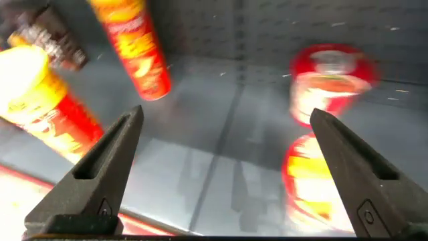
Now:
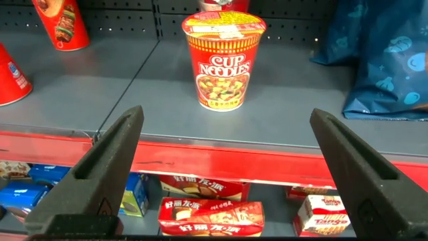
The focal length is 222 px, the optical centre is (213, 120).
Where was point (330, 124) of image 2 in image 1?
on the gripper
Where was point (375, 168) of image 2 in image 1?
on the gripper
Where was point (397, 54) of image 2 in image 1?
out of view
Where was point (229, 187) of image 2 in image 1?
hidden
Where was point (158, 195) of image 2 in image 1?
hidden
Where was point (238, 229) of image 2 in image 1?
out of view
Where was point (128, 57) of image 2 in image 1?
[209, 116]
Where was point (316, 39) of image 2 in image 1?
out of view
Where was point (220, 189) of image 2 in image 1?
hidden
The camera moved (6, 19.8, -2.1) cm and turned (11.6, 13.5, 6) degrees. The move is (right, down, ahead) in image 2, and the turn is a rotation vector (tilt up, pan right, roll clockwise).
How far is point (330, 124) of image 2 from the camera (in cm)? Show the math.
Match in image 1: it moves with the camera, so can't triangulate
Estimated depth ~ 10.7 cm
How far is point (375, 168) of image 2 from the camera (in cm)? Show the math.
Match in image 1: it moves with the camera, so can't triangulate
Estimated depth ~ 8.4 cm
